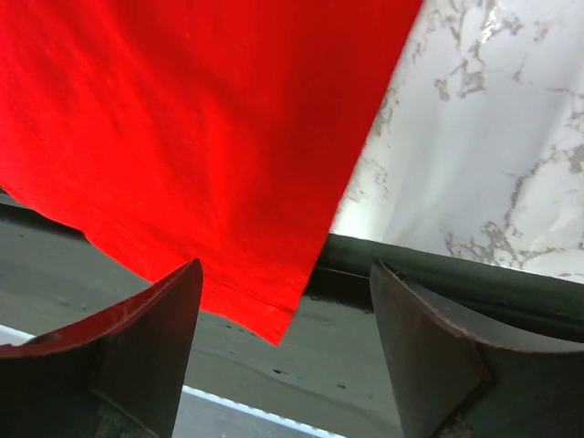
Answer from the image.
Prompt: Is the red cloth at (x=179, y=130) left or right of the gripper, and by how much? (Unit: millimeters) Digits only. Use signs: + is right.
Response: -39

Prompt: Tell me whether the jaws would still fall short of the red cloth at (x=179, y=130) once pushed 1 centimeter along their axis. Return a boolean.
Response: true

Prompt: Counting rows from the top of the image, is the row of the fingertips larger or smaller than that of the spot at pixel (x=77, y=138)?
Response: larger

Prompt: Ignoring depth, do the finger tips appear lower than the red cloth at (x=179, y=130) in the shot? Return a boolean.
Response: true

